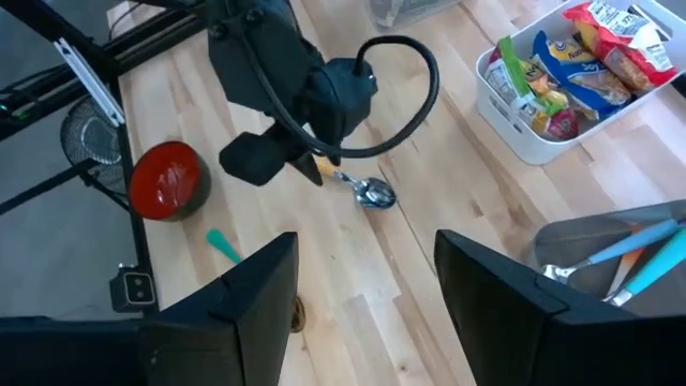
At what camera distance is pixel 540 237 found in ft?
1.270

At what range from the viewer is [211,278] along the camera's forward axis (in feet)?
1.584

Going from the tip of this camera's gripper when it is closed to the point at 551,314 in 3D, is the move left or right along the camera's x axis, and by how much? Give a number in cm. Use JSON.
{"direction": "right", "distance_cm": 2.5}

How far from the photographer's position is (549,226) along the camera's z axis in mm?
370

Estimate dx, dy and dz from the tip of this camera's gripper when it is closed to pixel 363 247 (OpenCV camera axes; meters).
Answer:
(0.019, 0.053, 0.338)

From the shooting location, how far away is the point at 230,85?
0.785 feet

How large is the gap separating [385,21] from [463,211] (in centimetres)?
31.0

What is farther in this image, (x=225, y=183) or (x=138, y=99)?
(x=138, y=99)

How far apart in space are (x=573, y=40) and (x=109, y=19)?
825mm

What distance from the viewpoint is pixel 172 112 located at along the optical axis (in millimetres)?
597

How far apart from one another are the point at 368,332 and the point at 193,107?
45.3cm

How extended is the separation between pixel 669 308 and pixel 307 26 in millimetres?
605

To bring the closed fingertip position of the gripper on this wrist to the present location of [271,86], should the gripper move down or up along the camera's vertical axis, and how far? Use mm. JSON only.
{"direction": "up", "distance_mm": 92}

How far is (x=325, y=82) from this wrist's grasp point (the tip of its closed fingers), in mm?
212

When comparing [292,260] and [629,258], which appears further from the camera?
[629,258]

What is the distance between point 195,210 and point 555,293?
49.0 centimetres

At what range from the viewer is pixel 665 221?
347 mm

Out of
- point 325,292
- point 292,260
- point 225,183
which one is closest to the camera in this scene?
point 292,260

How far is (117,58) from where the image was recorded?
65.6cm

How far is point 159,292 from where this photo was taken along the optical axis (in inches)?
19.45

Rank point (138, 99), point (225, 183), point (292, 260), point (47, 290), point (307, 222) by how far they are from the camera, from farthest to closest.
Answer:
1. point (47, 290)
2. point (138, 99)
3. point (225, 183)
4. point (307, 222)
5. point (292, 260)

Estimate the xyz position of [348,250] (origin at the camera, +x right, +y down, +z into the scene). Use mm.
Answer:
(10, 76, 450)

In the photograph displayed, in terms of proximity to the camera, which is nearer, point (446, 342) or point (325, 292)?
point (446, 342)

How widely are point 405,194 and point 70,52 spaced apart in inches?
23.37

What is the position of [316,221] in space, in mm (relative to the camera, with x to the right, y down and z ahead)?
(-32, 40, 473)

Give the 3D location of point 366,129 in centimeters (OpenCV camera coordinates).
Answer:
(3.6, -8.9, 49.9)

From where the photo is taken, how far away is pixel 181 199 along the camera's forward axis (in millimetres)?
503
